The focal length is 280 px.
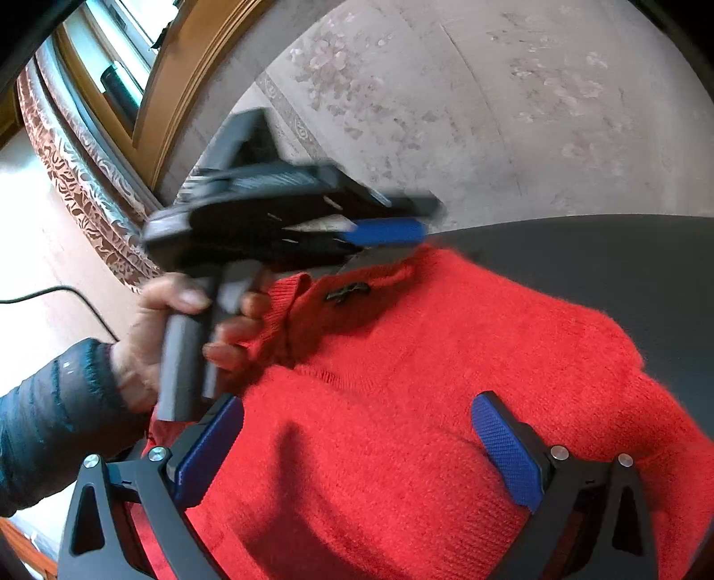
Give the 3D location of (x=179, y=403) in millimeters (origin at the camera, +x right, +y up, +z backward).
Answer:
(-103, -54, -129)

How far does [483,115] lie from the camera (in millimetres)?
176

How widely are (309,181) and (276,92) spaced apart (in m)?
0.23

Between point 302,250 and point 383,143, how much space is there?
15.8 centimetres

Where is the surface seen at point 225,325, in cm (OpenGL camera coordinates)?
(-7.5, -0.8, -14.6)

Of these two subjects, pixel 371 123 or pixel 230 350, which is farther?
pixel 371 123

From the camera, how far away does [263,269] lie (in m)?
0.16

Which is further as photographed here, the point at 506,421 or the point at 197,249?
the point at 197,249

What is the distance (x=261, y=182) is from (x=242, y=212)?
0.059 feet

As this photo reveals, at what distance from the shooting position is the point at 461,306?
0.529 ft

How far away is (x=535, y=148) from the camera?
0.569 ft

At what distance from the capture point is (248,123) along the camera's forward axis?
0.14 m

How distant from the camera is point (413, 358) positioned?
0.15 metres

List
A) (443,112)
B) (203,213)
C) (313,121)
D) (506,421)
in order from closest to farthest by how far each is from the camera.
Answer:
(506,421)
(203,213)
(443,112)
(313,121)

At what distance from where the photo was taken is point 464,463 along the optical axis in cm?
9.2

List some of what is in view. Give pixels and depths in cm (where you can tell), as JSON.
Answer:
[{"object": "dark padded sleeve", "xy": [49, 411]}, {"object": "red knitted sweater", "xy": [469, 348], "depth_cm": 13.9}]

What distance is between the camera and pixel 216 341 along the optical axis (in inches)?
5.69

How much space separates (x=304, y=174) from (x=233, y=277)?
0.07 metres
